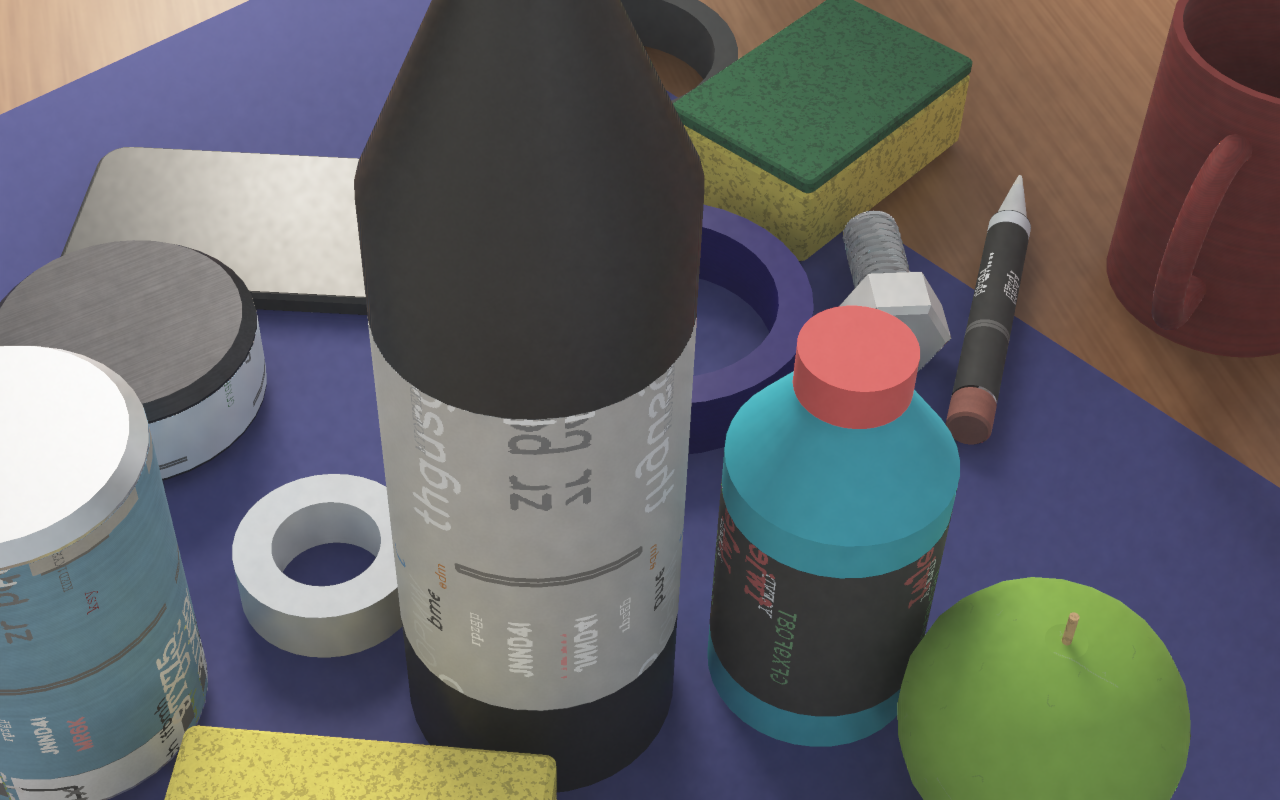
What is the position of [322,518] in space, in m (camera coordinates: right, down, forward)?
(-0.096, 0.036, 0.563)

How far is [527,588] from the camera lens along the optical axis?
44.6 centimetres

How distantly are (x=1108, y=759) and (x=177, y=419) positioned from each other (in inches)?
11.45

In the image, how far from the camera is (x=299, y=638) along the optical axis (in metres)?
0.54

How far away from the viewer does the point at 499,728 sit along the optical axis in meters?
0.49

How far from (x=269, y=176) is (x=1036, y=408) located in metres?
0.29

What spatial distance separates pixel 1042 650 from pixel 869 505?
57 millimetres

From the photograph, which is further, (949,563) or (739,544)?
(949,563)

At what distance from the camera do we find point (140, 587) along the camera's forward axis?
46.4 centimetres

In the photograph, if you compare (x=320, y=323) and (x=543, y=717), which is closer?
(x=543, y=717)

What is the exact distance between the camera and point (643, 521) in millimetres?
445

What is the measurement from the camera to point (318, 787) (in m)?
0.47

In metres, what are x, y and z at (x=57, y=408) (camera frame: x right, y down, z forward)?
(-0.143, 0.002, 0.457)

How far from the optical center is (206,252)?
0.65 metres

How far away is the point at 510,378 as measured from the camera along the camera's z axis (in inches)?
15.55

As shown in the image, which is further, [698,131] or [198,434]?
[698,131]

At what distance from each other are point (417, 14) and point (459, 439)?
0.40 m
